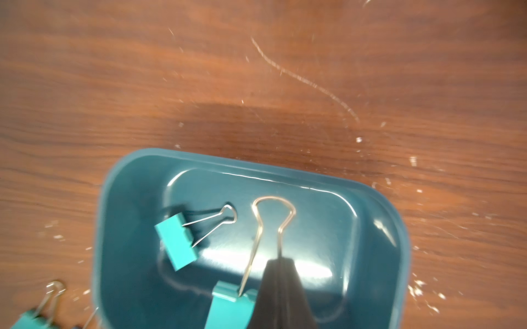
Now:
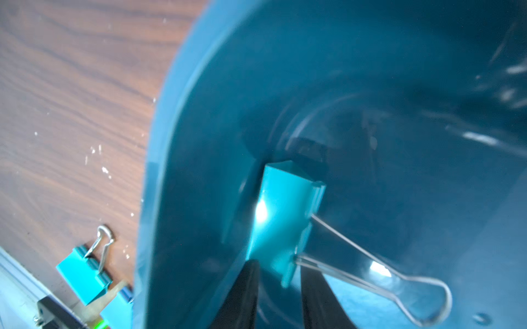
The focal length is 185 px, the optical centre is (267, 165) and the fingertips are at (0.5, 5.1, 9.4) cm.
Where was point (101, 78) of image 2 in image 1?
[58, 179]
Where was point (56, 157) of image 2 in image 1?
[10, 241]
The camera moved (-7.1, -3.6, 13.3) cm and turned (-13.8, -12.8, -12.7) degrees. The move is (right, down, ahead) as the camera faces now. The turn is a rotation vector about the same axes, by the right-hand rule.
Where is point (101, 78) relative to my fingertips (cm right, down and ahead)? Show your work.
Same point in image 1: (58, 179)
Lens distortion: small
Corrected for the turn = (58, 179) rotated by (13.8, 12.8, 12.7) degrees = (135, 100)
Shift in x = 135 − 101 = 34 px
Pixels from centre = 135 − 267 = -132 px
Depth = (focal length × move right − pixels from centre × move ahead) / shift = (185 × (-7.1) − (-132) × 13.3) / 34 = (-1313.5 − (-1755.6)) / 34 = 442.1 / 34 = 13.0 cm
Right of the camera ≈ -11.7 cm
Down from the camera ≈ -5.7 cm
From the fingertips = (right, down, depth) − fingertips = (-11.7, -5.7, 13.0) − (0.5, 5.1, 9.4) = (-12.2, -10.8, 3.6) cm
Between the fingers? no
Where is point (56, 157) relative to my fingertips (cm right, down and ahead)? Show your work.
Same point in image 1: (10, 241)
Lens distortion: small
Corrected for the turn = (10, 241) rotated by (13.8, 12.8, 12.7) degrees = (105, 143)
Shift in x = 105 − 56 = 49 px
Pixels from centre = 105 − 267 = -162 px
Depth = (focal length × move right − pixels from centre × move ahead) / shift = (185 × (-7.1) − (-162) × 13.3) / 49 = (-1313.5 − (-2154.6)) / 49 = 841.1 / 49 = 17.2 cm
Right of the camera = (x − centre x) × depth / focal length = (56 − 267) × 17.2 / 185 = -19.6 cm
Down from the camera = (y − centre y) × depth / focal length = (157 − 165) × 17.2 / 185 = -0.7 cm
From the fingertips = (right, down, depth) − fingertips = (-19.6, -0.7, 17.2) − (0.5, 5.1, 9.4) = (-20.1, -5.8, 7.8) cm
Between the fingers? no
